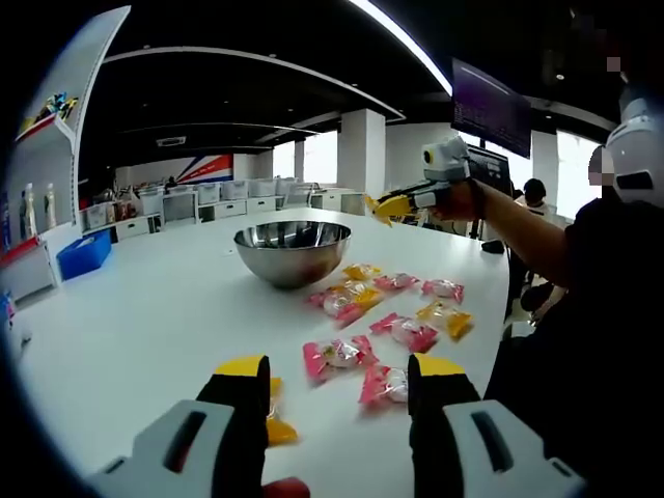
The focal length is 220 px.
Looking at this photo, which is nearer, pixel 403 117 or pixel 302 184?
pixel 302 184

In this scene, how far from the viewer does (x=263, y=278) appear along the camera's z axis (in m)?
0.321

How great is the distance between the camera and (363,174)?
423.1 centimetres

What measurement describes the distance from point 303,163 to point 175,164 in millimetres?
4228

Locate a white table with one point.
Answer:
[135,311]

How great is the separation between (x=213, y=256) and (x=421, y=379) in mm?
552

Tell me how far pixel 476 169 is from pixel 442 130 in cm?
416.8

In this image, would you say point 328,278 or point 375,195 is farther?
point 375,195

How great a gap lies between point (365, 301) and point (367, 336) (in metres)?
0.067

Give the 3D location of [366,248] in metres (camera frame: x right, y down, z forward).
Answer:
(0.073, -0.012, 0.583)

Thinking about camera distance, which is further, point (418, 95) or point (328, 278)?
point (418, 95)

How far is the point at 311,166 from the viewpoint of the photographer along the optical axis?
559.6cm

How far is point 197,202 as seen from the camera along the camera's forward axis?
1.911m

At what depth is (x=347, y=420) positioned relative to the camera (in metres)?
0.139

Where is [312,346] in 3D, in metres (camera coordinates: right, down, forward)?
(-0.028, 0.099, 0.217)

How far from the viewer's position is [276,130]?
5.292 metres

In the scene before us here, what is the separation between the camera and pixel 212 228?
2.667 ft

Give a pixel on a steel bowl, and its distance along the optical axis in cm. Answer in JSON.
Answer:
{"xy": [292, 250], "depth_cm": 27.5}

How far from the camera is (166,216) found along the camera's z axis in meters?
1.701
